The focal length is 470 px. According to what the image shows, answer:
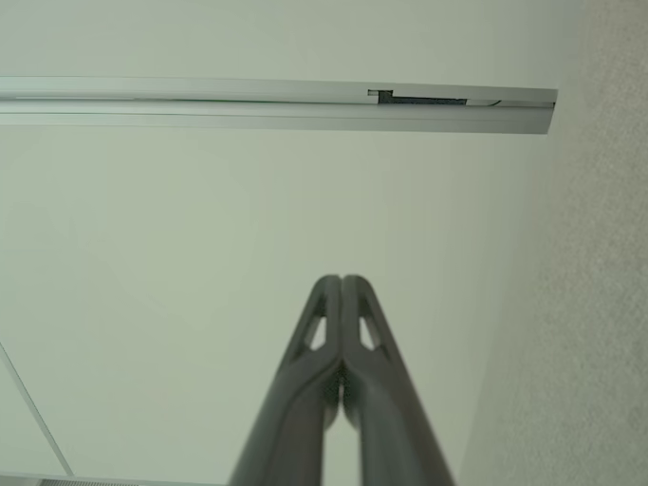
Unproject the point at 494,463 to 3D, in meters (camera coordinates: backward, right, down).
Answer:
(-0.449, 0.170, 0.221)

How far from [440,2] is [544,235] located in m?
0.375

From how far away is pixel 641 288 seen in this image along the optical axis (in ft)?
0.723

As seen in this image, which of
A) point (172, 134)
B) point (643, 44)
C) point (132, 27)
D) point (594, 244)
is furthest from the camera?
point (172, 134)

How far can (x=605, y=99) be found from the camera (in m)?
0.272

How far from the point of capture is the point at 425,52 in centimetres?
61.9

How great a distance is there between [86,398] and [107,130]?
0.667m

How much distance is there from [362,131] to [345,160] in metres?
0.052

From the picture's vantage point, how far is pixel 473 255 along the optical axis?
78.4cm

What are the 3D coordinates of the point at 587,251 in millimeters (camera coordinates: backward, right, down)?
(-278, 162, 4)

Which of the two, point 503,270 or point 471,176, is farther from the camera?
point 503,270

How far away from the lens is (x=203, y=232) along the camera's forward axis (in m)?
0.800

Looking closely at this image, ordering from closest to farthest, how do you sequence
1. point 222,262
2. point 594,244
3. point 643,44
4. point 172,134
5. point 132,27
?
point 643,44, point 594,244, point 132,27, point 172,134, point 222,262

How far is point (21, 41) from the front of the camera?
655mm

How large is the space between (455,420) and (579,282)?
33.85 inches

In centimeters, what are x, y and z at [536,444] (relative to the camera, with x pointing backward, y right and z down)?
(-33.9, 16.1, 15.3)

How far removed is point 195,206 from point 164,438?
0.673 m

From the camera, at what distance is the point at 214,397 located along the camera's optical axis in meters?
1.040

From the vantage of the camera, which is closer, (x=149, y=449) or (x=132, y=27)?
(x=132, y=27)

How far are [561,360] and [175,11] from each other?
60.2 cm

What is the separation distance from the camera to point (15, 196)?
789mm

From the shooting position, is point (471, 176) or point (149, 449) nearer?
point (471, 176)

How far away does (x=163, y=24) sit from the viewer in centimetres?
62.8
